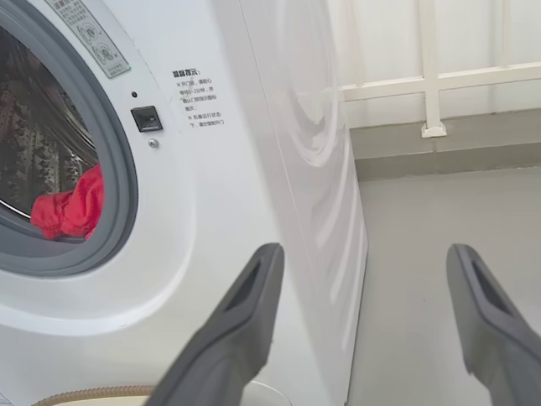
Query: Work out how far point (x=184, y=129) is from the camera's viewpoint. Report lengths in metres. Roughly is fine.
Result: About 0.37 metres from the camera.
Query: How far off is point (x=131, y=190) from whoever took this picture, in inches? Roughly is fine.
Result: 18 inches.
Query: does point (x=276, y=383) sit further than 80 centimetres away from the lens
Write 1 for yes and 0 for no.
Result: 0
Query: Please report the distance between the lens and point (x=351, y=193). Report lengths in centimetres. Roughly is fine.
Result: I'd say 75 centimetres.
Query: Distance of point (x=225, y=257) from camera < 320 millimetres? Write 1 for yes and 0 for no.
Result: 0
